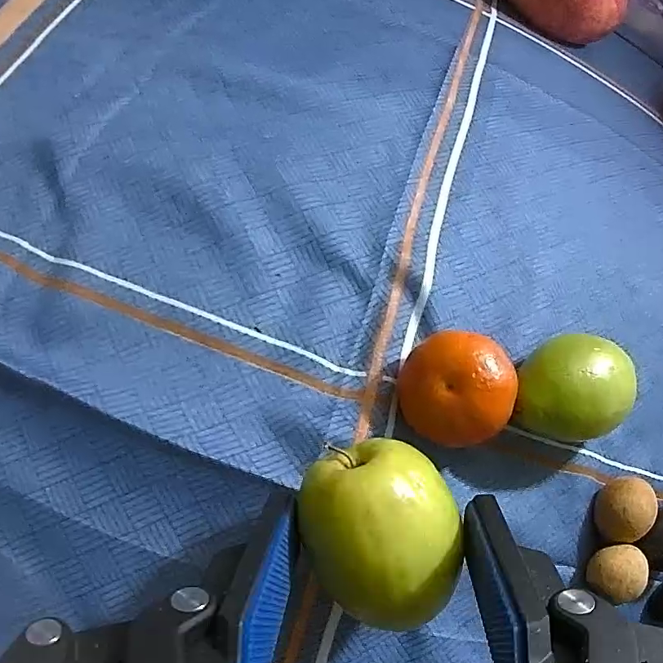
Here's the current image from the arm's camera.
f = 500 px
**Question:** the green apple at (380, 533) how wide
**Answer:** 3.6 cm

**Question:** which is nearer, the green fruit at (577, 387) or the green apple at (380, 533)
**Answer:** the green apple

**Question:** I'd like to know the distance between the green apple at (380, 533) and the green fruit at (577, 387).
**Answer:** 8.3 cm

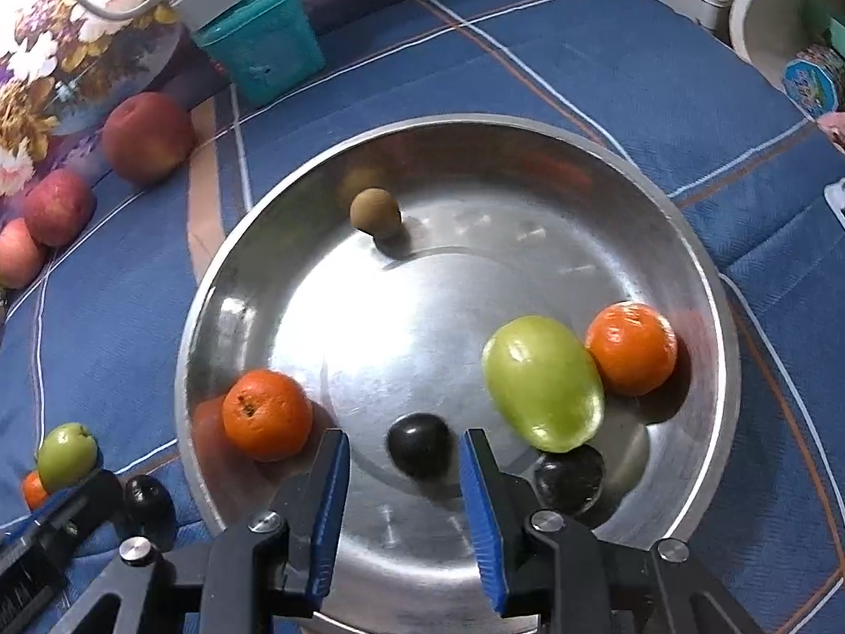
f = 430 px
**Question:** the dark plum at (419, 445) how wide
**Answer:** 2.6 cm

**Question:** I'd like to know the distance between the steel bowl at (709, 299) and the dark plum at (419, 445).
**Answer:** 12.5 cm

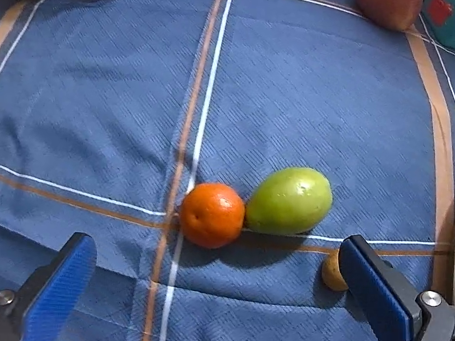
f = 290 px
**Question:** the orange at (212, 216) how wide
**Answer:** 3.6 cm

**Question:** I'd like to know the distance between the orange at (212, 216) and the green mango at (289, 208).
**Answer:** 4.0 cm

